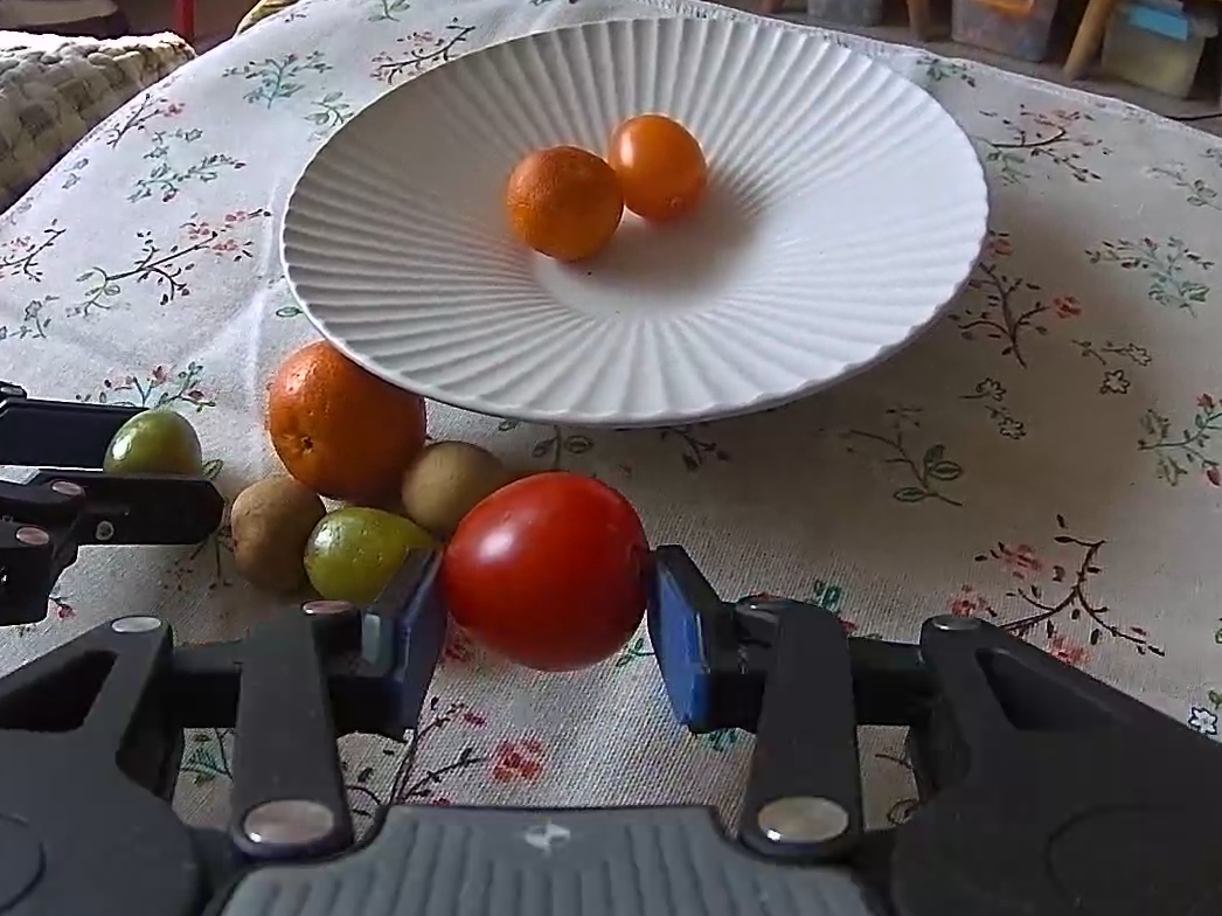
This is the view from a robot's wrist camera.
Q: Determine the physical width of the orange tomato at pixel (658, 164). [inches] A rough figure will do. Answer in a sentence.
A: I'd say 1 in.
Q: ok so the mandarin at pixel (347, 434) and the red tomato at pixel (541, 570), which one is further away from the camera in this shot
Tell me briefly.
A: The mandarin, I'd say.
Q: What depth would a depth sensor at the camera report for the orange tomato at pixel (658, 164)? [inches] A rough figure will do. Tell me briefly.
A: About 11 in.
